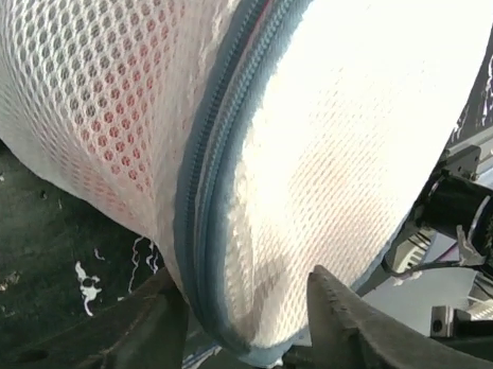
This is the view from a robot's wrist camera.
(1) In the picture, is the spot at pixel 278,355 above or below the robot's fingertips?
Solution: below
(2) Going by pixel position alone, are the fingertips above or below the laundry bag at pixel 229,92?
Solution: below
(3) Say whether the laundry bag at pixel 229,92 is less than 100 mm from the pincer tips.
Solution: yes
